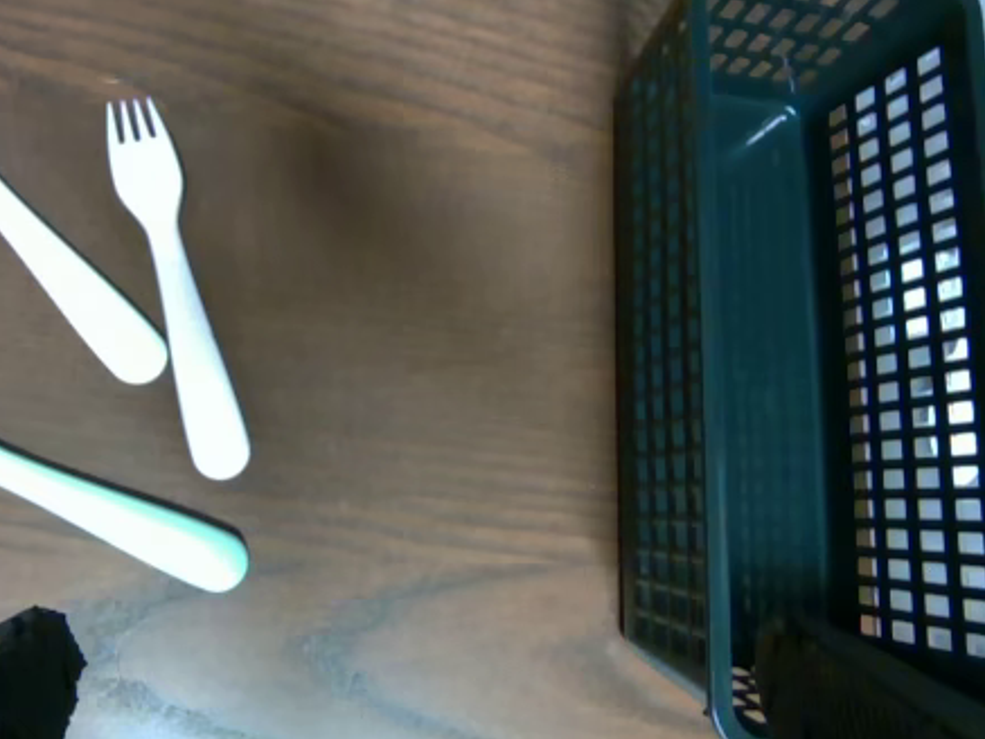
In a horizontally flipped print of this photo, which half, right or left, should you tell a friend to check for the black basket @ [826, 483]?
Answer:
Left.
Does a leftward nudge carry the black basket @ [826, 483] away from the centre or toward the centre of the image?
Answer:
Toward the centre.
